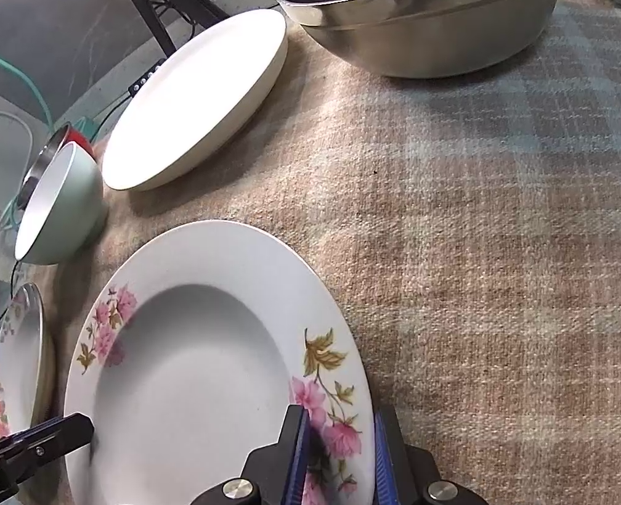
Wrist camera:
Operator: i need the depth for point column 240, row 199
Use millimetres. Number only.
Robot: 208
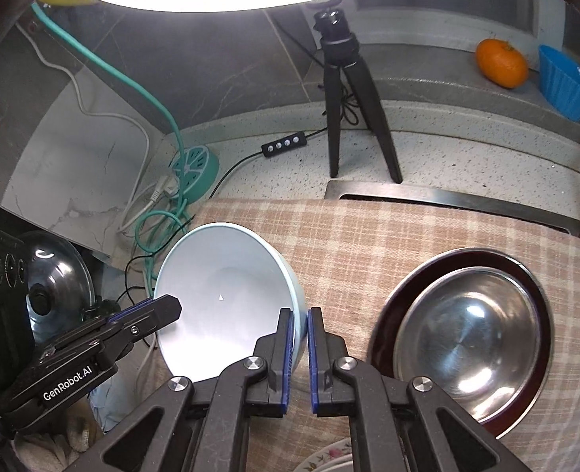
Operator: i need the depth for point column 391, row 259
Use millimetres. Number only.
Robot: 219
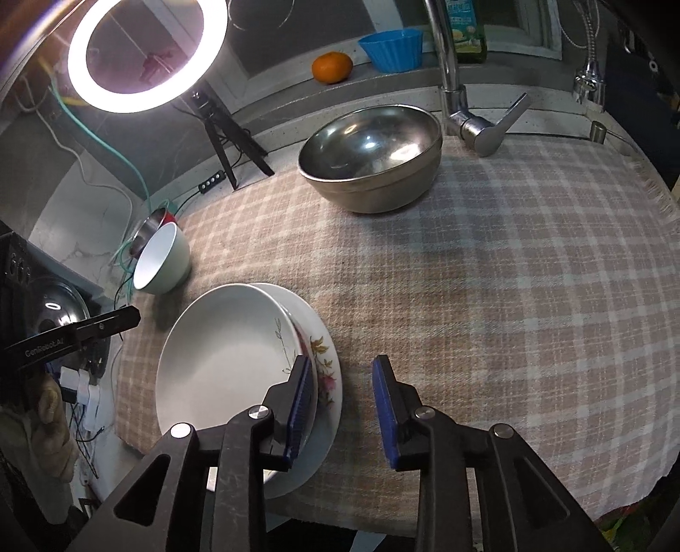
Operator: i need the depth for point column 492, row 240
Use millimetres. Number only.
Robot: 208
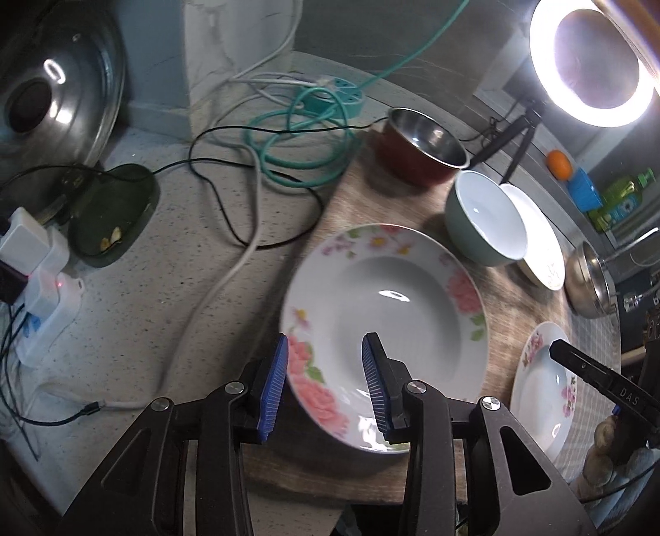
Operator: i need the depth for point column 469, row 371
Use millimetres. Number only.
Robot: 179
